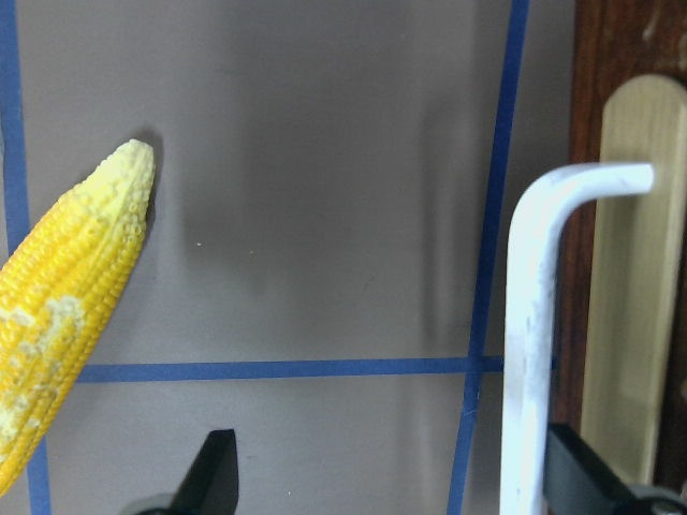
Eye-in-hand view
Q1. Looking at this frame, how far are the fingertips from the white handle at (534, 334)? Use cm.
A1. 5.9 cm

